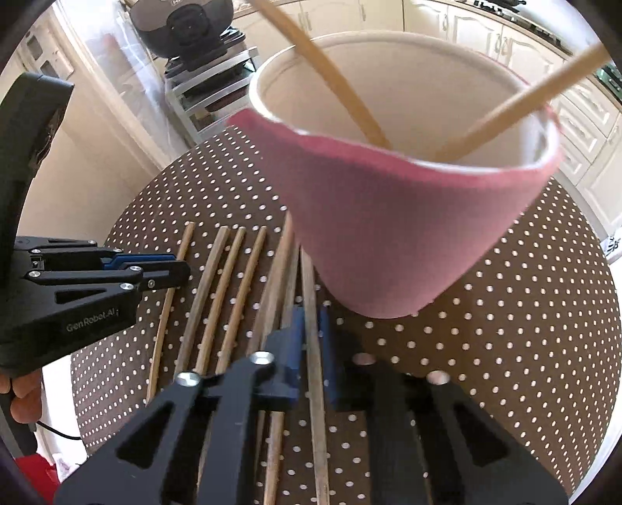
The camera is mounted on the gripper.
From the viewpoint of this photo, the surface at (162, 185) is 188 mm away.
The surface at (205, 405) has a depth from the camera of 59 mm.
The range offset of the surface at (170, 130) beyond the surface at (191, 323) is 416 mm.
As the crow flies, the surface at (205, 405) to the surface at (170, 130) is 733 mm.
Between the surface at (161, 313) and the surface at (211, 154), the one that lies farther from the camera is the surface at (211, 154).
